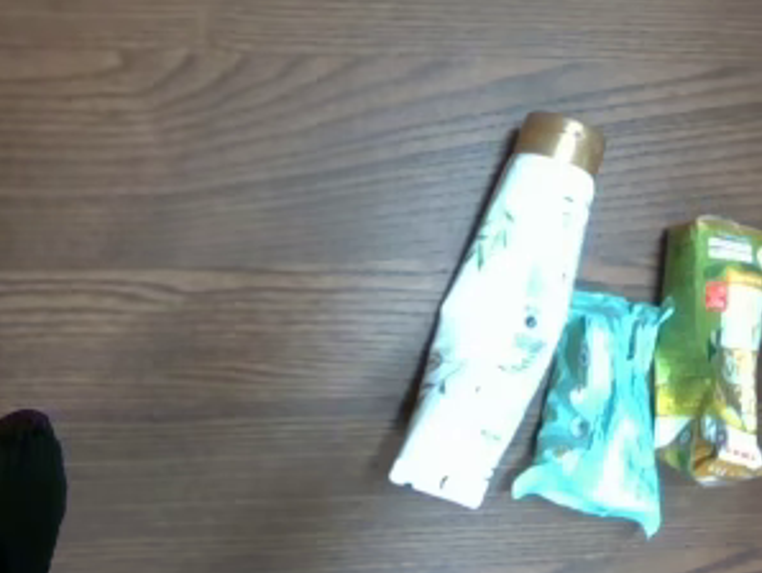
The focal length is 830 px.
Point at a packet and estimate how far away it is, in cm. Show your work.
Pixel: (591, 471)
Edges: (584, 512), (644, 305)
Size in pixels = sqrt((644 - 584)^2 + (512 - 305)^2) = 216 px
Actual size ≈ 11.3 cm
Depth = focal length * actual size / size in pixels = 830 * 11.3 / 216 = 43.4 cm
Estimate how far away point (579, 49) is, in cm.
50.9
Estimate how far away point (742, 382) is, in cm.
42.2
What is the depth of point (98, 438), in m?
0.425
